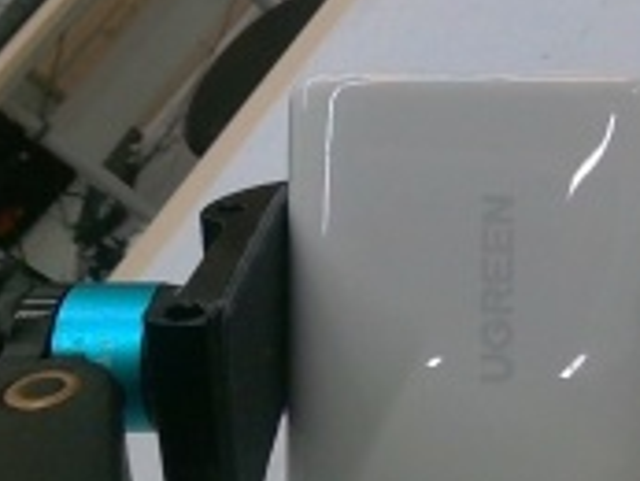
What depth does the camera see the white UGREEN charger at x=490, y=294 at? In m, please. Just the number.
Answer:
0.085
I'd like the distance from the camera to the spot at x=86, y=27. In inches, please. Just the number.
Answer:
88.2
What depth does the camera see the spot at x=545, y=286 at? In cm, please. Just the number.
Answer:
8.3
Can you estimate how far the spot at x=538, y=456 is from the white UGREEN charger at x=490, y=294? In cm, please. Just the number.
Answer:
1.8
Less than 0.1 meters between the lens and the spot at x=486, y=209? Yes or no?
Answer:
yes
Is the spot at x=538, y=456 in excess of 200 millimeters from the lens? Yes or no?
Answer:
no
